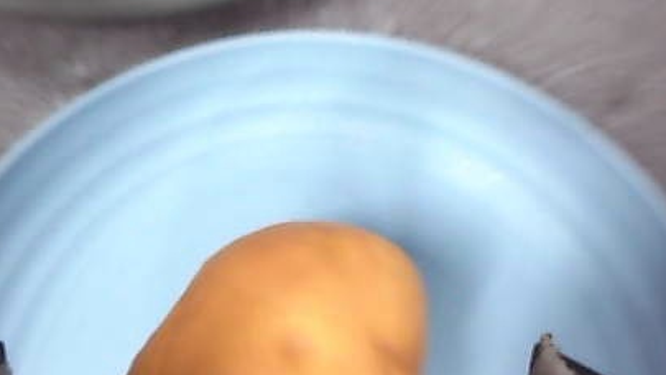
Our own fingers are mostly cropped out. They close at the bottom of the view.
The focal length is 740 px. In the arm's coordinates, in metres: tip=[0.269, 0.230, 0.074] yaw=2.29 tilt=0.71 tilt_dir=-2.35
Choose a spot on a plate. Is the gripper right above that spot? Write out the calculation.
Plate: at (523, 222)
Going straight down, the gripper lands at: (273, 366)
Error right in the picture ≈ 0.063 m
Error up in the picture ≈ 0.045 m
Picture right, in the arm's axes = (cos(yaw), sin(yaw)) = (cos(2.29), sin(2.29)) = (-0.659, 0.752)
Picture up, in the arm's axes = (-sin(yaw), cos(yaw)) = (-0.752, -0.659)
Move = error right × picture right + error up × picture up = 0.063 × (-0.659, 0.752) + 0.045 × (-0.752, -0.659) = (-0.075, 0.018) m
Goal = tip + move = (0.269, 0.230) + (-0.075, 0.018) = (0.194, 0.248) m
Length of the move = √((-0.075)² + 0.018²) = 0.077 m
Lined up (within 0.02 m)? 0.077 ≥ 0.02, so no
